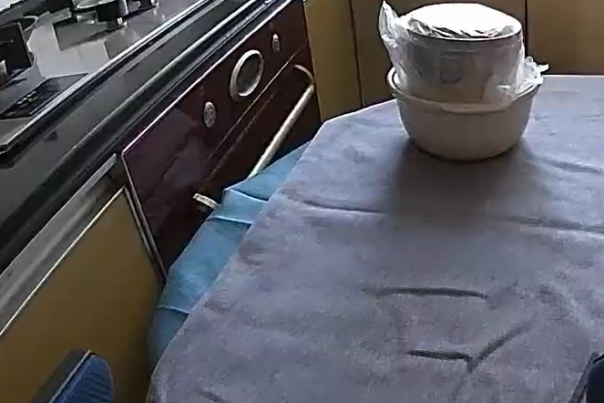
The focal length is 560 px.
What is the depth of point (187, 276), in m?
0.521
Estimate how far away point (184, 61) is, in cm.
58.7
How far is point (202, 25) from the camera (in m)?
0.666
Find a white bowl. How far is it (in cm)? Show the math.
Pixel: (445, 130)
Opposite edges: (399, 112), (528, 122)
Span in the image = sqrt((528 - 399)^2 + (122 - 112)^2) = 129 px
Physical span: about 15.2 cm
Depth = focal length * physical span / span in the image = 560 * 15.2 / 129 = 66.0 cm
